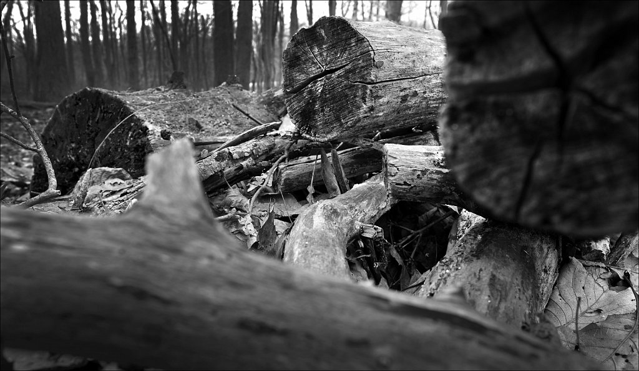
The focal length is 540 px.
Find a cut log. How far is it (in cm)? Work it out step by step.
Pixel: (135, 127)
Edges: (35, 158), (258, 98)
Apparent size = √((258 − 35)² + (158 − 98)²) = 231 px
Physical size ≈ 54.2 cm
Distance = focal length × physical size ÷ apparent size = 540 × 54.2 ÷ 231 = 126.7 cm
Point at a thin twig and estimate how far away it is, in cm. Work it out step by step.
Pixel: (269, 175)
Edges: (248, 211), (292, 140)
Apparent size = √((292 − 248)² + (211 − 140)²) = 84 px
Physical size ≈ 15.0 cm
Distance = focal length × physical size ÷ apparent size = 540 × 15.0 ÷ 84 = 96.4 cm
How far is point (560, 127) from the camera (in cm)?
42.4
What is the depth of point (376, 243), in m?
0.813
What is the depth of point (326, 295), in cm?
46.0
